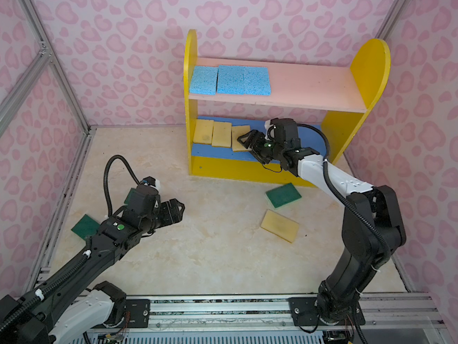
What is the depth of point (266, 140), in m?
0.836
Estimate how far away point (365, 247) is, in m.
0.482
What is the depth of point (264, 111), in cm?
122.2
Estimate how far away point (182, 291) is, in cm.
79.7
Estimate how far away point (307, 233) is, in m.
0.902
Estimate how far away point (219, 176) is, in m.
1.027
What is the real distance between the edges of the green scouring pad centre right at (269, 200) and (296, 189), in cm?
11.5
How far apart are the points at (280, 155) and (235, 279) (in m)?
0.415
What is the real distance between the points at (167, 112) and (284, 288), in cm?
82.0
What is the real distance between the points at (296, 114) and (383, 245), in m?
0.858
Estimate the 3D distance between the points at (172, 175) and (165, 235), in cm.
25.2
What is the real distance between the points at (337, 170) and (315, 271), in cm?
42.2
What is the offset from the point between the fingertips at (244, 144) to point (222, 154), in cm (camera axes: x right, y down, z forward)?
-7.5, 3.6, 1.3
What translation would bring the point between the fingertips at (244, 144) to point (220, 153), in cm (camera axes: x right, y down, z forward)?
-8.4, 3.3, 2.3
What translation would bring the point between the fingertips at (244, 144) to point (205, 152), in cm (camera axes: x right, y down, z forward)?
-13.8, 3.0, 1.6
